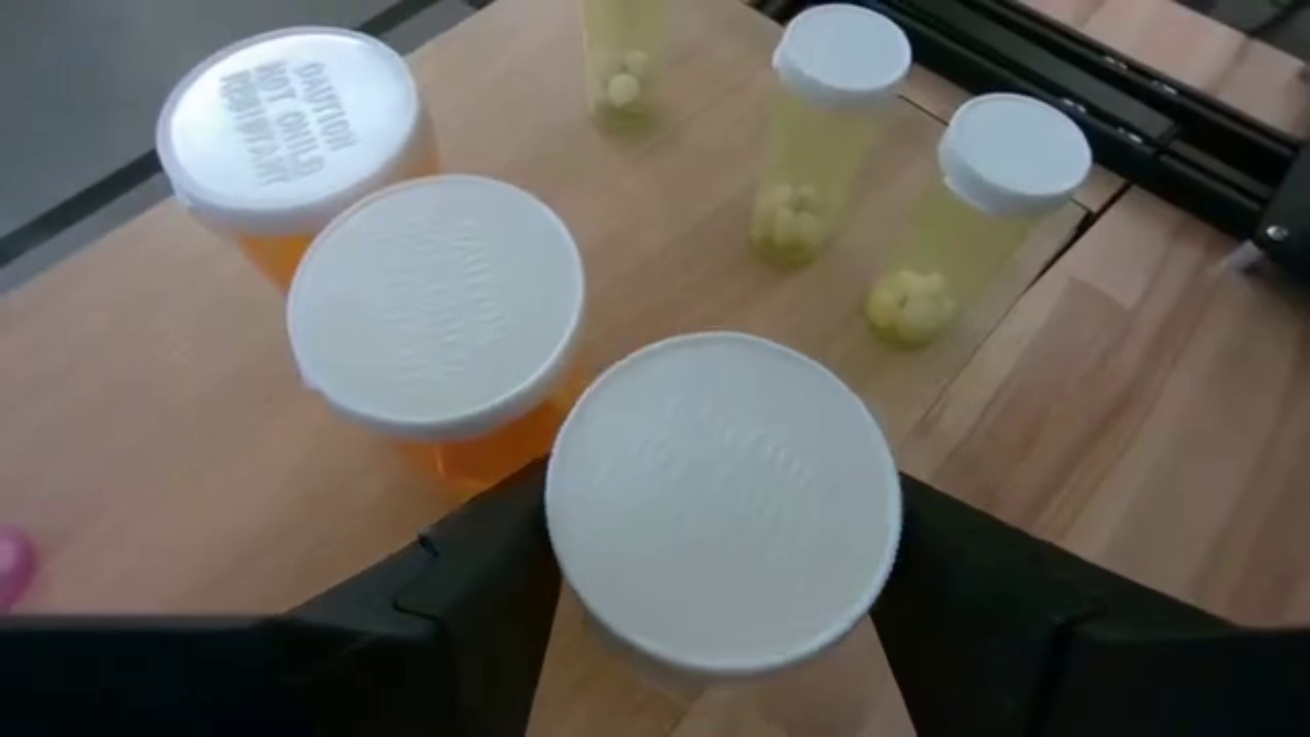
the orange bottle at (721, 502) width, estimated - 44 mm
camera depth of the orange bottle at (721, 502) - 82 mm
